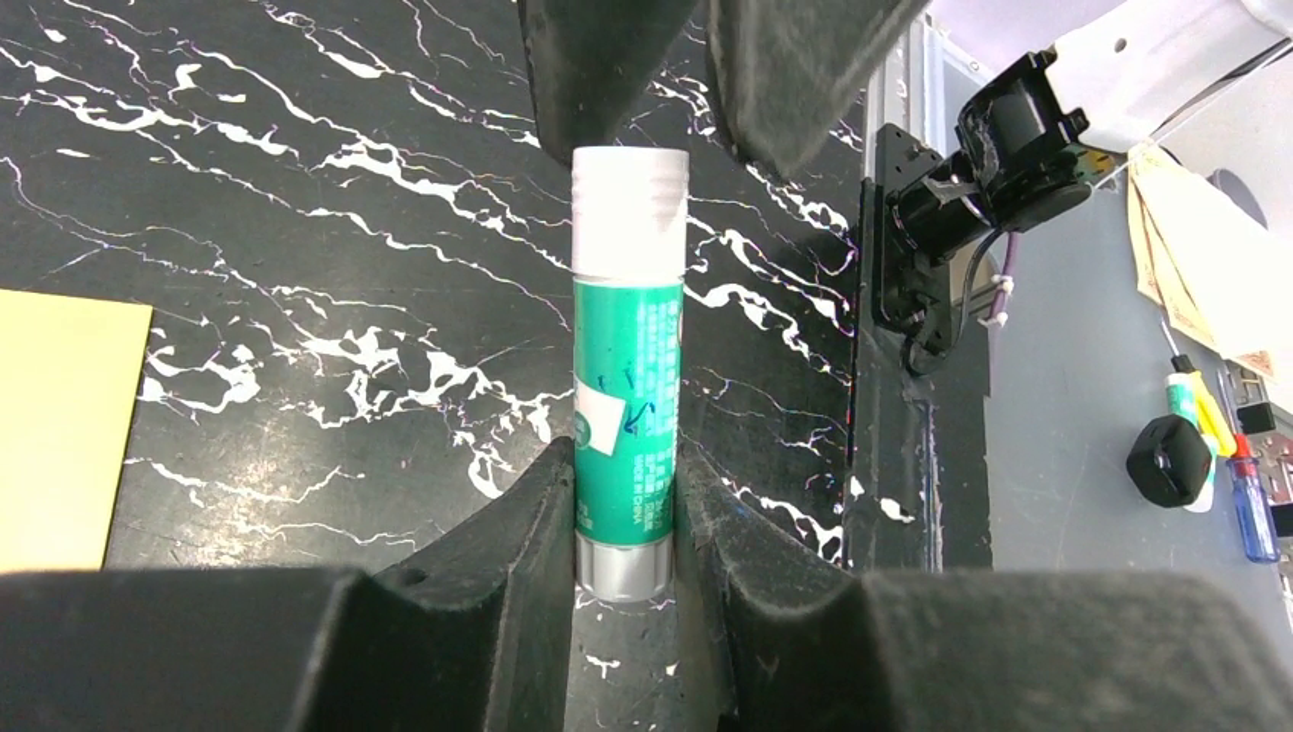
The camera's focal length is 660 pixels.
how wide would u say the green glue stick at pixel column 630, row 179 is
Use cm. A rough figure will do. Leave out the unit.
2

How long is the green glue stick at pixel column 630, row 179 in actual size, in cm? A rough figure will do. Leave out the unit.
8

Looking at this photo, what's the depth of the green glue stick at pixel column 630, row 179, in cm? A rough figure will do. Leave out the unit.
10

